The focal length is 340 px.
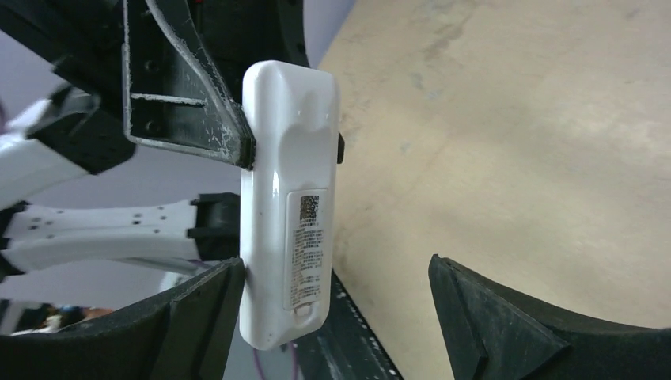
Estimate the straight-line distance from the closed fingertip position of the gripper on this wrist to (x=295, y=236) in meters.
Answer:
0.021

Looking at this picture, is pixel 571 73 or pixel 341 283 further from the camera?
pixel 341 283

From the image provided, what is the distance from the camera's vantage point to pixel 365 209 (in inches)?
17.27

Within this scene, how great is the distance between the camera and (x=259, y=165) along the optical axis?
0.468 ft

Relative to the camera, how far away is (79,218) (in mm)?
398

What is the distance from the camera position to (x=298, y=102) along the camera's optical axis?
144 mm

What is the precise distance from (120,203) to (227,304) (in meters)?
0.666

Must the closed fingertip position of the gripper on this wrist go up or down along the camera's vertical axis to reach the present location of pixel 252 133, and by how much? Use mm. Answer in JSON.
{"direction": "up", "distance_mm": 51}

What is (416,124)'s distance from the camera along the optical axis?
0.420 metres

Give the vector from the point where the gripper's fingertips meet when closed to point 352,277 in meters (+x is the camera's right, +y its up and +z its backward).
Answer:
(0.015, -0.074, -0.270)

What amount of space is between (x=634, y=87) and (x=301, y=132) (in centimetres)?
27.2

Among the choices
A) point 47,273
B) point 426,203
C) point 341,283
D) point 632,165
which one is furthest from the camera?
point 47,273

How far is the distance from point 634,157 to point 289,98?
0.256 m

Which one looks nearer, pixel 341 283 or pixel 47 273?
pixel 341 283

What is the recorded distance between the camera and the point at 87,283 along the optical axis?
2.452 feet

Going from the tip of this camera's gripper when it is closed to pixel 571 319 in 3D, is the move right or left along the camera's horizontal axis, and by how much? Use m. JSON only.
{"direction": "right", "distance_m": 0.050}

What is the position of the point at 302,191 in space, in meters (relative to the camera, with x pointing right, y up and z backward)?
(-0.017, 0.001, -0.152)

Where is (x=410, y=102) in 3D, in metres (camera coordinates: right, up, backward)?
(0.088, 0.119, -0.441)

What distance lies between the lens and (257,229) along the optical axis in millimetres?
148

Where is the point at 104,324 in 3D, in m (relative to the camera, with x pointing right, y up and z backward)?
(-0.049, -0.027, -0.069)

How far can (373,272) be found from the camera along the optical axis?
1.297ft

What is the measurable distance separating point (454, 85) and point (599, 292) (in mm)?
255

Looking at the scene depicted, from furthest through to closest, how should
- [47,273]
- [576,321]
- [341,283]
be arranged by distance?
[47,273]
[341,283]
[576,321]

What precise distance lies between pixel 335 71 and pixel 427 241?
38.6 cm

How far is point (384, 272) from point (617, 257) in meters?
0.210

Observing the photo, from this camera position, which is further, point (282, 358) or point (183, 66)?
point (282, 358)

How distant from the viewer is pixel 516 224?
0.958 ft
